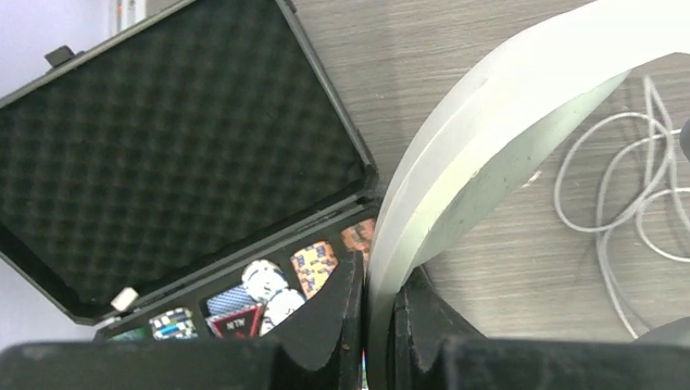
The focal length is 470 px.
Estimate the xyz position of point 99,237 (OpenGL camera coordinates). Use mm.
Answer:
(-231, -40, -461)

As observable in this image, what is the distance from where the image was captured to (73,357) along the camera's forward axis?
0.112 ft

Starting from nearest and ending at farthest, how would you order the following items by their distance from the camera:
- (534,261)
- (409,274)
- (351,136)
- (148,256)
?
(409,274) < (351,136) < (534,261) < (148,256)

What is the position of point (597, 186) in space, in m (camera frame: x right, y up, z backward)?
(0.244, 0.009, -0.434)

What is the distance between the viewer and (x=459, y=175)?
0.322 ft

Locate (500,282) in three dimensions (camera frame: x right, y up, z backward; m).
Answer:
(0.152, -0.086, -0.444)

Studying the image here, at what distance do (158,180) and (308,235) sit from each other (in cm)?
14.4

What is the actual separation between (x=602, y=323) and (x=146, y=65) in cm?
45.6

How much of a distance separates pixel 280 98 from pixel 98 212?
0.667ft

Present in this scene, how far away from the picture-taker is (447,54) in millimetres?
490

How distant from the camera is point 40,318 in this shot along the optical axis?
50.9 centimetres

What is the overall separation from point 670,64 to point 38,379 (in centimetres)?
54.1

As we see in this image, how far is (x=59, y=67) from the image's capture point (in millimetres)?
368

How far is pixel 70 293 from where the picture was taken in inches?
18.82

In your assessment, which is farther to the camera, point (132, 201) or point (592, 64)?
point (132, 201)

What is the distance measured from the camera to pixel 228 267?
18.11 inches

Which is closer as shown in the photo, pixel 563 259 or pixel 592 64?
pixel 592 64

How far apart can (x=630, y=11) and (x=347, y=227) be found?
0.353 meters

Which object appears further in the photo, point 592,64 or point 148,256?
point 148,256

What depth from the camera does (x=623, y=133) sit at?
0.434 m

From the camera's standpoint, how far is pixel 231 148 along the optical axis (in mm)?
428

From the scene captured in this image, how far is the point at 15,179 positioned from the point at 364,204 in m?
0.304

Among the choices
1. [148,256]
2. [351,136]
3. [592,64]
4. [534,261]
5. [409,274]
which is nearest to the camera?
[592,64]
